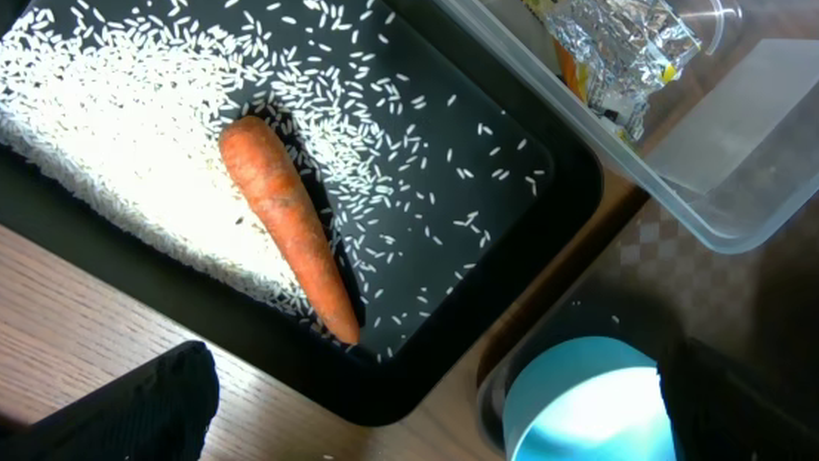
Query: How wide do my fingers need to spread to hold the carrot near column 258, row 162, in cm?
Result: About 2.3 cm
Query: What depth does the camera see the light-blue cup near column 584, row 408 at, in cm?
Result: About 30.8 cm
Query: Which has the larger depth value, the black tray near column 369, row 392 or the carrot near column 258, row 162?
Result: The black tray
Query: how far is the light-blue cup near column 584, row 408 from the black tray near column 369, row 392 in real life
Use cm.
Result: About 13.9 cm
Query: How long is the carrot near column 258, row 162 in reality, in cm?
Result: About 13.0 cm
